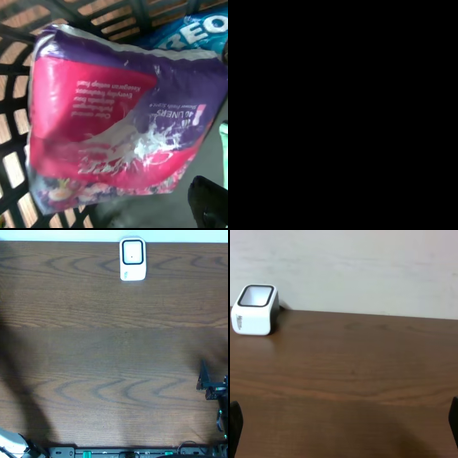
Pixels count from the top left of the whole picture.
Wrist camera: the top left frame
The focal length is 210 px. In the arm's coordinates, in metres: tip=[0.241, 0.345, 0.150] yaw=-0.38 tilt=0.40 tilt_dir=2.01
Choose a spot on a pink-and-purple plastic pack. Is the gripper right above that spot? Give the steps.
Pink-and-purple plastic pack: at (126, 120)
Spot straight below the gripper: (108, 153)
Offset right in the image ≈ 0.010 m
Offset up in the image ≈ 0.022 m
Image right, in the arm's axes = (cos(yaw), sin(yaw)) = (cos(-0.38), sin(-0.38)) = (0.929, -0.371)
Image up, in the arm's axes = (-sin(yaw), cos(yaw)) = (0.371, 0.929)
Move = offset right × image right + offset up × image up = 0.010 × (0.929, -0.371) + 0.022 × (0.371, 0.929) = (0.017, 0.017) m
Goal = tip + move = (0.241, 0.345) + (0.017, 0.017) = (0.258, 0.362) m
Distance to move = √(0.017² + 0.017²) = 0.024 m
Lined up (within 0.02 m)? 0.024 ≥ 0.02, so no
